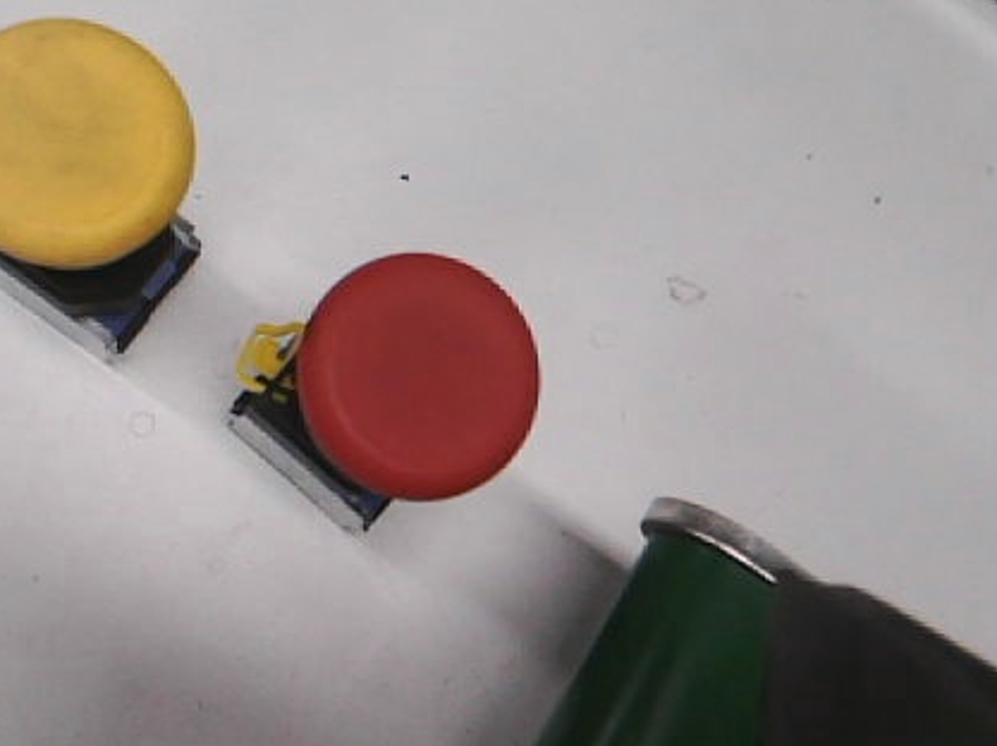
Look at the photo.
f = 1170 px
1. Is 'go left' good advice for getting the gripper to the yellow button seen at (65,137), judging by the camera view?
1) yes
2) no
1
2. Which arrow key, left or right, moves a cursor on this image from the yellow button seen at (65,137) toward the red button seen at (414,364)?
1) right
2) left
1
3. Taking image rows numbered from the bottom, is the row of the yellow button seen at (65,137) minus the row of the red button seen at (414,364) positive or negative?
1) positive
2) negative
1
